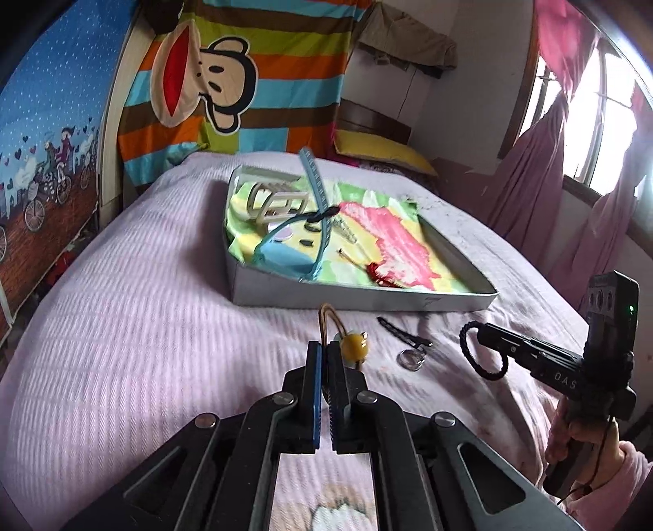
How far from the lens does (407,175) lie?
1.316m

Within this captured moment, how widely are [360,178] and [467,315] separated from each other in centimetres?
41.9

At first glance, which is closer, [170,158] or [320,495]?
[320,495]

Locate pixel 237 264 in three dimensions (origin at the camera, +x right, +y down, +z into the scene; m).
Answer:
(-0.053, -0.013, 0.151)

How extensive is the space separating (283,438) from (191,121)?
4.398 feet

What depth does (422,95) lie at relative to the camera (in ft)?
4.828

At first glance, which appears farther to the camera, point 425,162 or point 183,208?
point 425,162

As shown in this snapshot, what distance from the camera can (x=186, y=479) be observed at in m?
0.039

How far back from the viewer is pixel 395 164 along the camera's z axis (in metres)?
1.253

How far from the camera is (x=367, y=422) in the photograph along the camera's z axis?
66 millimetres

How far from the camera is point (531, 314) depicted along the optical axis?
30.3 centimetres

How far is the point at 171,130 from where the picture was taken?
2.847ft

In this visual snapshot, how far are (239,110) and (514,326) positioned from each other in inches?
60.53

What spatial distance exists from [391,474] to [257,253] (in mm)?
181

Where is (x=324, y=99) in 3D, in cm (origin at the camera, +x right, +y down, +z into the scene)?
(0.9, -111.1, 121.4)

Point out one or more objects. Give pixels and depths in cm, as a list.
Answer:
- blue watch (286,253): 20.7 cm
- yellow bead (355,346): 13.5 cm
- grey tray (367,295): 19.6 cm
- yellow pillow (378,152): 121.7 cm
- striped monkey blanket (228,82): 100.0 cm
- black hair clip (403,335): 21.6 cm

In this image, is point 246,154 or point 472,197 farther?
point 472,197

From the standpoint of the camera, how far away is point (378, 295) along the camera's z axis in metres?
0.198
